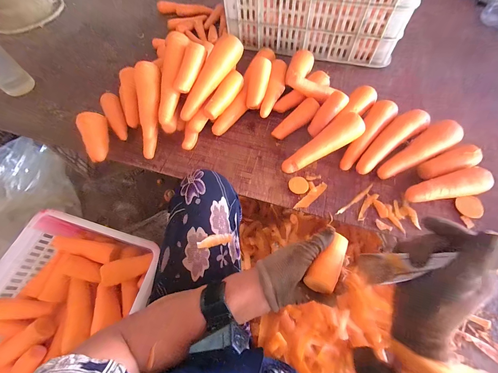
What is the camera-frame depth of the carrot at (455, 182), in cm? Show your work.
Opposite edges: (404, 194), (493, 177)
Actual span parallel to the image plane ≈ 18.4 cm
Apparent span = √((493 − 404)² + (194 − 177)²) = 91 px
Focal length ≈ 220 px
Depth = focal length × actual span ÷ apparent span = 220 × 18.4 ÷ 91 = 44.5 cm
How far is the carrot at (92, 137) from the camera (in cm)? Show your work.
Opposite edges: (85, 111), (104, 160)
Actual span parallel to the image plane ≈ 12.5 cm
Apparent span = √((104 − 85)² + (160 − 111)²) = 53 px
Depth = focal length × actual span ÷ apparent span = 220 × 12.5 ÷ 53 = 51.9 cm
